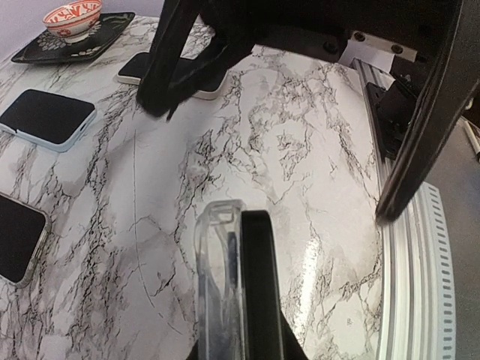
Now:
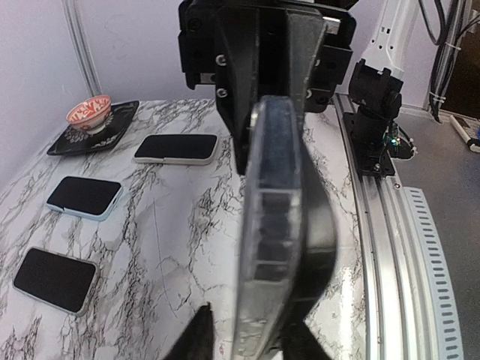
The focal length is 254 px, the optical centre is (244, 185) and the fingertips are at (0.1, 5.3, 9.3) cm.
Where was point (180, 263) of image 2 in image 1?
[163, 228]
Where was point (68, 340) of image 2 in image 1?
[6, 318]
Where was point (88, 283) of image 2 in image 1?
[34, 241]
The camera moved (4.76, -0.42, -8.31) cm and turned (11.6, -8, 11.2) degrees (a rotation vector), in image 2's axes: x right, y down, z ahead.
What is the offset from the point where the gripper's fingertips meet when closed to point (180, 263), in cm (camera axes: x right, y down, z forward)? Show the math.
Match in image 1: (163, 228)
Lens distortion: small
Without the rotation = (163, 228) rotated by (-11.6, 8, -11.2) degrees = (212, 293)
Shift in x = 212 - 180 = 32 px
Pixels from centre = 212 - 244 = -32 px
Depth = (focal length × move right - pixels from centre × move ahead) / shift = (254 × 4.76 - (-32) × (-8.31)) / 32 = (1209.04 - 265.92) / 32 = 943.12 / 32 = 29.5 cm
Right of the camera ≈ -7.9 cm
Down from the camera ≈ 9.6 cm
From the fingertips = (right, down, depth) - fingertips = (-7.9, 9.6, 29.5) - (0.1, 5.3, 9.3) = (-8.0, 4.3, 20.2) cm
Between the fingers? no
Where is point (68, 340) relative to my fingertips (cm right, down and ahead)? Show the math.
Match in image 1: (6, 318)
Lens distortion: too large to triangulate
Estimated depth ≈ 20.7 cm
Right of the camera ≈ -20.5 cm
Down from the camera ≈ 18.0 cm
From the fingertips = (right, down, depth) - fingertips = (-20.5, 18.0, 20.7) - (0.1, 5.3, 9.3) = (-20.6, 12.7, 11.4) cm
Between the fingers? no
